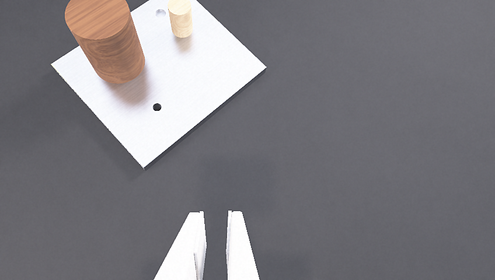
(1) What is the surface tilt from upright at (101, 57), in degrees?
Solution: Roughly 0°.
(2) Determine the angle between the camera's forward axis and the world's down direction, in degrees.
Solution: Roughly 20°.
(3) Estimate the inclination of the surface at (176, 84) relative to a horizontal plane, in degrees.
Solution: Roughly 0°.
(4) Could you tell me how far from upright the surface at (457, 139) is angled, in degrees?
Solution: Roughly 90°.
